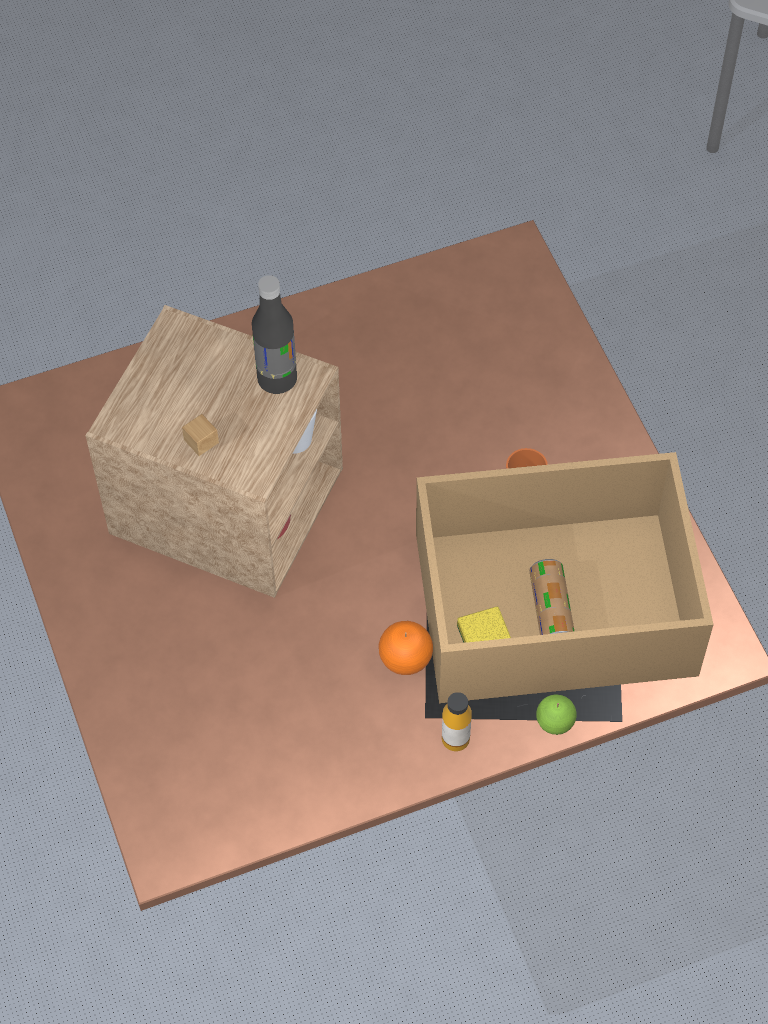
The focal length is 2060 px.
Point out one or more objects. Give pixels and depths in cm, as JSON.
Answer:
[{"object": "cube", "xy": [200, 434], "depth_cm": 299.6}, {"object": "can", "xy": [551, 597], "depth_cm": 315.8}]

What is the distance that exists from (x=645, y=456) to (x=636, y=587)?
0.709 feet

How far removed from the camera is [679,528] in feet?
10.258

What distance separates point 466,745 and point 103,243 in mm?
1895

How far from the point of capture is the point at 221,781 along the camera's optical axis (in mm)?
3066

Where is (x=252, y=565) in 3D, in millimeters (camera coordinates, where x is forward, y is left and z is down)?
(3164, 202, 82)

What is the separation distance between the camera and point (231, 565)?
3.195m

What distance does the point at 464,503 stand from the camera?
10.481 ft

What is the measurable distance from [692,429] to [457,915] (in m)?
1.171

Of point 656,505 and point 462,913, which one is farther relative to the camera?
point 462,913

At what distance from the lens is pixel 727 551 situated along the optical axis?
13.589 ft

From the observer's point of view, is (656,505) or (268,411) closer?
(268,411)

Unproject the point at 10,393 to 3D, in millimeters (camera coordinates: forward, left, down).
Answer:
(3426, 621, -197)

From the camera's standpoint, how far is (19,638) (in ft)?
13.290

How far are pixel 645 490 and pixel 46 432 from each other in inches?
38.67

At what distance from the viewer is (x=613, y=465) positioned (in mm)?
3147

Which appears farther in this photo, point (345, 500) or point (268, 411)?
point (345, 500)

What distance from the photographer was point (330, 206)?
4.603 metres
